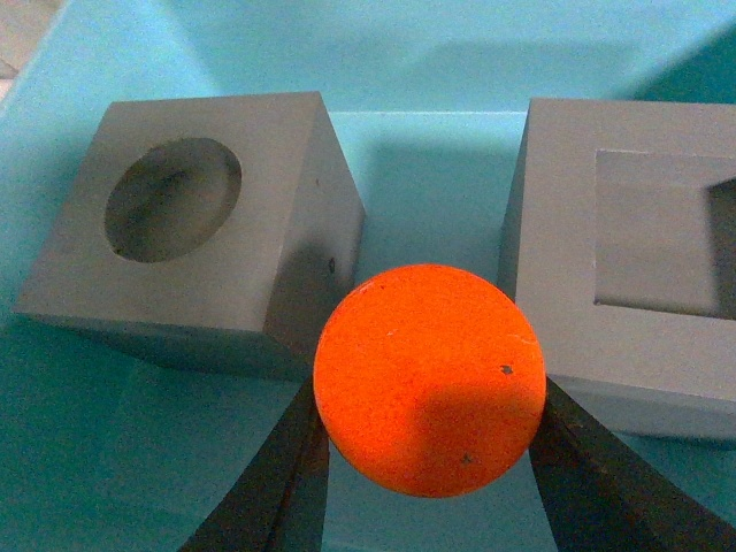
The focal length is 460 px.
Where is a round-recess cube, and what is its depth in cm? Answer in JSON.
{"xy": [190, 231], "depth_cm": 15.7}
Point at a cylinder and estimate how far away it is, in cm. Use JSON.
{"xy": [429, 378], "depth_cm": 8.5}
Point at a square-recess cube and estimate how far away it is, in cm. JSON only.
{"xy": [627, 293], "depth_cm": 11.9}
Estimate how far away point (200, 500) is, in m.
0.193
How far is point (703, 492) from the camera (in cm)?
16.4
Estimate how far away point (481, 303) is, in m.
0.088
